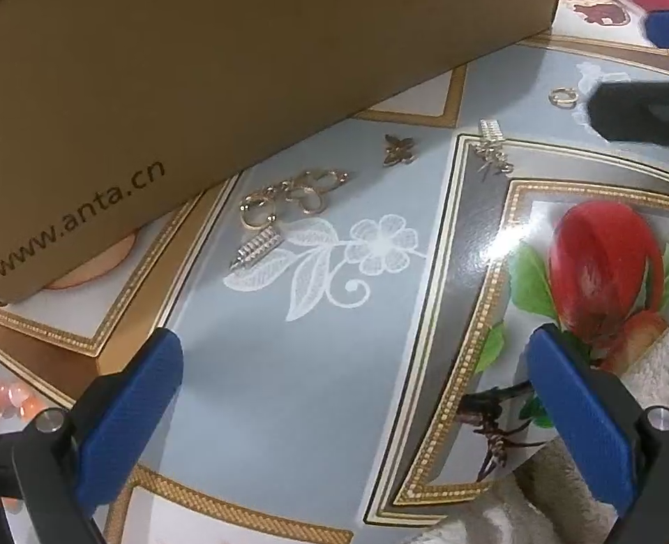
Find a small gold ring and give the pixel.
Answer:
[562, 96]

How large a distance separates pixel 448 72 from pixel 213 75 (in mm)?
104

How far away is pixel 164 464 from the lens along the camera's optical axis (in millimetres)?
105

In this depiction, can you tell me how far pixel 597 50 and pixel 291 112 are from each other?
0.526 ft

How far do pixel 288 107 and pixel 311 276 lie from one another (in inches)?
2.35

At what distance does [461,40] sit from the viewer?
6.09 inches

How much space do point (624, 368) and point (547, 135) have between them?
0.091 meters

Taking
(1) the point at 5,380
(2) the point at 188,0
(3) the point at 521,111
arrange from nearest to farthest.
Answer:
(2) the point at 188,0 < (1) the point at 5,380 < (3) the point at 521,111

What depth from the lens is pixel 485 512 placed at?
0.299 feet

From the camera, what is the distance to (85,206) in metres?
0.124

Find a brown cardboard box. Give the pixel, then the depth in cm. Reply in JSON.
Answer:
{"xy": [212, 13], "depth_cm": 9.8}

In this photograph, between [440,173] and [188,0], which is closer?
[188,0]

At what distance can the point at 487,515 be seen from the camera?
9.1cm

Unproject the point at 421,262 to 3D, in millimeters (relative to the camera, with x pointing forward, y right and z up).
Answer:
(125, 25, 3)

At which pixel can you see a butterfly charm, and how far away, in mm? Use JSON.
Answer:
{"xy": [400, 149], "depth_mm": 147}

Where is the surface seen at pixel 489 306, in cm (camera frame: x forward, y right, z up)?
(11.5, 4.3, -1.0)

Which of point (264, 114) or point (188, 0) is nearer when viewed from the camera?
point (188, 0)

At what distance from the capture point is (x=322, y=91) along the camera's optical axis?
14.2cm

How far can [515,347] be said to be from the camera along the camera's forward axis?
109 millimetres

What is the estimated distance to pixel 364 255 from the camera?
12.8cm
